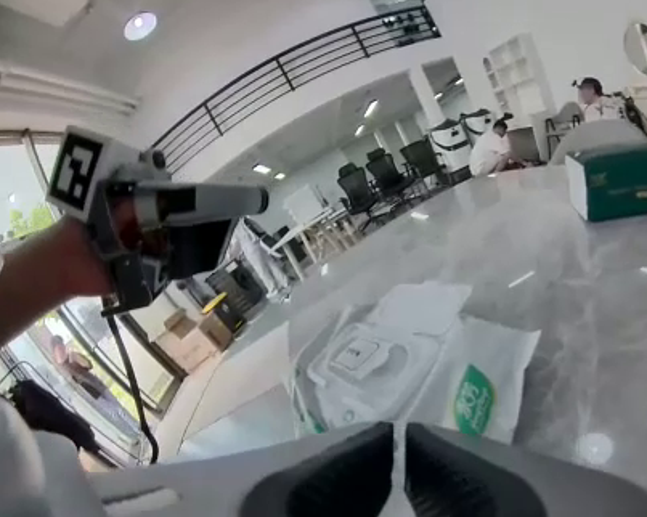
Input: Please verify whether the lens is less than 7000 mm from the spot at (x=191, y=374). Answer yes or no.
Output: Yes
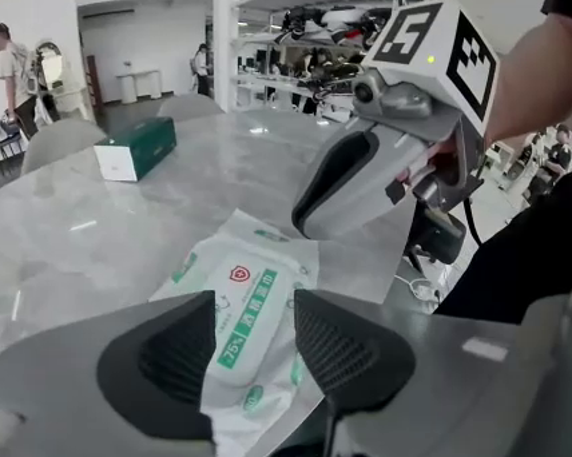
Input: Please verify whether the lens is less than 90 mm from the spot at (x=88, y=221). Answer yes or no.
Output: No
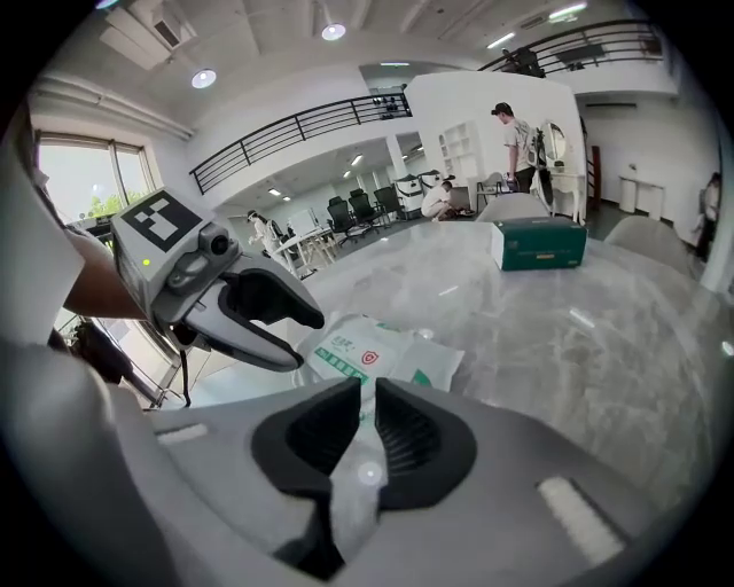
Input: Please verify whether the lens is less than 3000 mm from the spot at (x=367, y=226). Answer yes or no.
Output: No
